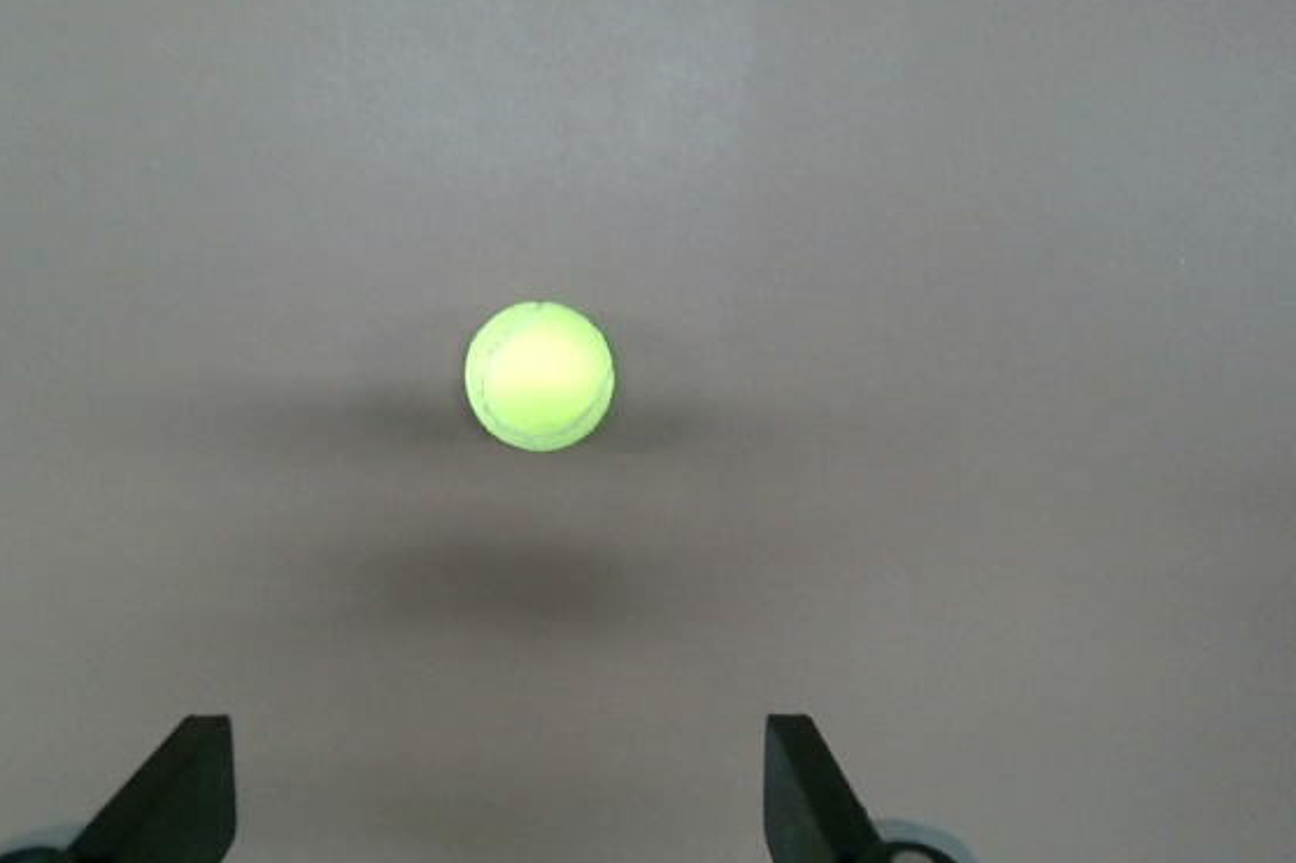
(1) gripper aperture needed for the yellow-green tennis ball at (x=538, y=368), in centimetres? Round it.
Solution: I'd put it at 6 cm.
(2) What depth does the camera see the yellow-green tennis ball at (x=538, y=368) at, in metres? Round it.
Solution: I'd say 0.38 m.
